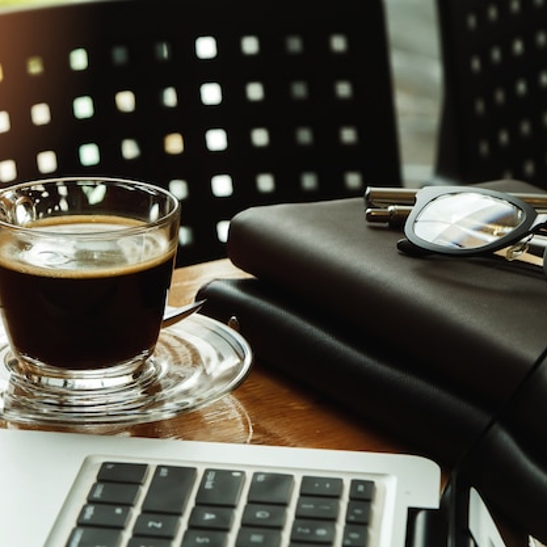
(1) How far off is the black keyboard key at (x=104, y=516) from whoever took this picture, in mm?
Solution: Roughly 636 mm
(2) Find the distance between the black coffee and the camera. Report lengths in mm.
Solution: Roughly 729 mm
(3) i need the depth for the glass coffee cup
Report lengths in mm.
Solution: Roughly 725 mm
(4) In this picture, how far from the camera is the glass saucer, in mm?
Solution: Roughly 734 mm
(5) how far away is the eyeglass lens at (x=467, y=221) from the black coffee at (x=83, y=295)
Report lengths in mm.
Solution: Roughly 177 mm
